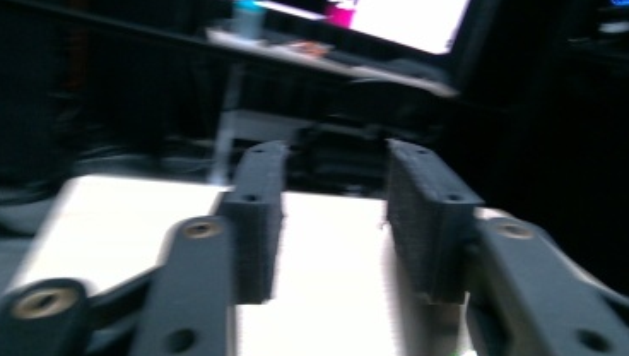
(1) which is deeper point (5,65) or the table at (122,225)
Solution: It would be point (5,65).
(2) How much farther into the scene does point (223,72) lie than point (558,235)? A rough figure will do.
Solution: About 0.6 m.
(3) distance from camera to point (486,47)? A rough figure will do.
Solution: 1.6 m or so.
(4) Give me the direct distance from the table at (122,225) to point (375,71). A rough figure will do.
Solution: Approximately 1.5 m.
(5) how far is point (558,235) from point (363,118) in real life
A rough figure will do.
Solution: Around 0.8 m.
